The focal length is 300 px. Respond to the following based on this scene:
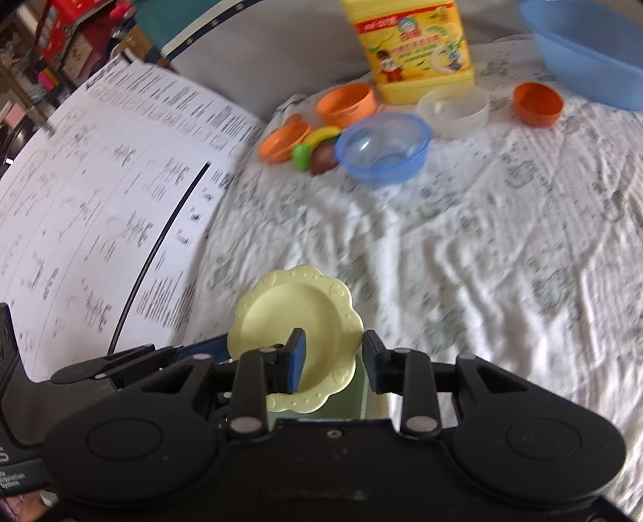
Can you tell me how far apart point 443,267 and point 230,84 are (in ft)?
2.108

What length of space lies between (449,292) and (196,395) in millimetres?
207

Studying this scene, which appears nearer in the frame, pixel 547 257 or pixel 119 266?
pixel 547 257

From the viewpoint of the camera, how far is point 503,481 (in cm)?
3.5

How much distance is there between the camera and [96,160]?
40.8cm

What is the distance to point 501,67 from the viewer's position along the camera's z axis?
1.116 ft

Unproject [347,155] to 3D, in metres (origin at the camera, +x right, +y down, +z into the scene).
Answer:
(0.016, -0.120, 0.314)

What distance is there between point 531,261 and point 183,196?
0.519 metres

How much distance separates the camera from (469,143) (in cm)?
30.3

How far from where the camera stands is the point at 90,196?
0.388 m

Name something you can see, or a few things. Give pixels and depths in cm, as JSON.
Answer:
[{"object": "cat-print cloth", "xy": [462, 249], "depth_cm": 24.3}, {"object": "printed sheet", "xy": [101, 209], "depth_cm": 39.2}]

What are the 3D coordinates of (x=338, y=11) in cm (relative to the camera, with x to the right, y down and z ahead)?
(1.0, -46.1, 39.4)

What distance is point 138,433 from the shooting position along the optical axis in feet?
0.147

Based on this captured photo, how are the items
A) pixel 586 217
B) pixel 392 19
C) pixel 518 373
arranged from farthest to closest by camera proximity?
pixel 392 19, pixel 586 217, pixel 518 373

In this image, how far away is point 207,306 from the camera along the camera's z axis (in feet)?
1.170

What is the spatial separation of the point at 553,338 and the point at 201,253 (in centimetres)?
47.8

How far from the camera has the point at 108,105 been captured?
0.446m
